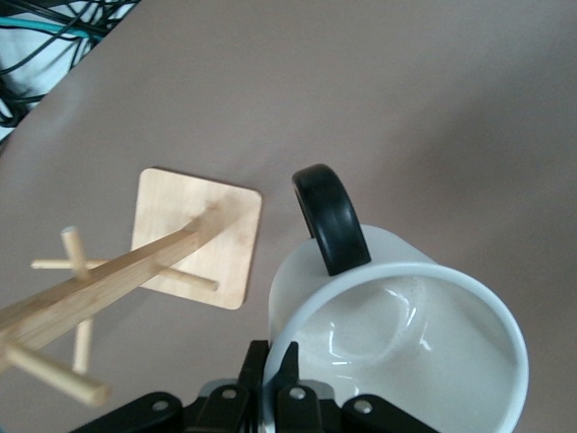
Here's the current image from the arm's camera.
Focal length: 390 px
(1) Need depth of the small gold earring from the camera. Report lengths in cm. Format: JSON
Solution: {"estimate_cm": null}
(2) Point to a peg, then give the depth in cm. Format: JSON
Solution: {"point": [56, 374], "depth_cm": 19.6}
(3) Is the spot at 144,207 less than 100 centimeters out from the lens? Format: JSON
Solution: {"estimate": true}
(4) In this image, is the spot at 550,14 over 70 centimeters away from the camera? Format: JSON
Solution: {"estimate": false}
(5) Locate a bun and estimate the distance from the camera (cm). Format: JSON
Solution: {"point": null, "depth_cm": null}
(6) Give a pixel on the black handle, and its distance along the optical axis in cm. Format: JSON
Solution: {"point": [331, 219], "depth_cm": 12.9}
